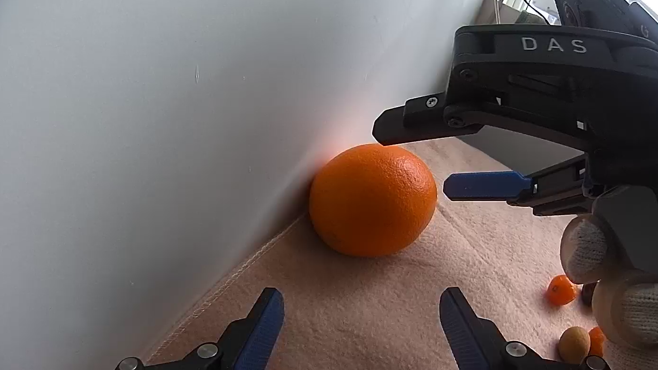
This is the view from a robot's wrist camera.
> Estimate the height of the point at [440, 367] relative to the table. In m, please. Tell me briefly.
Its height is 0.000 meters.
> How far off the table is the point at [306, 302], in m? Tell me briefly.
Its height is 0.000 meters.
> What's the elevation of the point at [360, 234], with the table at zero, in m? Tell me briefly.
Its height is 0.020 meters.
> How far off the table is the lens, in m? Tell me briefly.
The camera is at 0.120 meters.
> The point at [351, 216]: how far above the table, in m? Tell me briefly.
It's 0.027 meters up.
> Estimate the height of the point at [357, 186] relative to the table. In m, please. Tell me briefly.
It's 0.039 meters up.
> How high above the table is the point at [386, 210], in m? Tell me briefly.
Its height is 0.034 meters.
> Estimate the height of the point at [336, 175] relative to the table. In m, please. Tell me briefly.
It's 0.039 meters up.
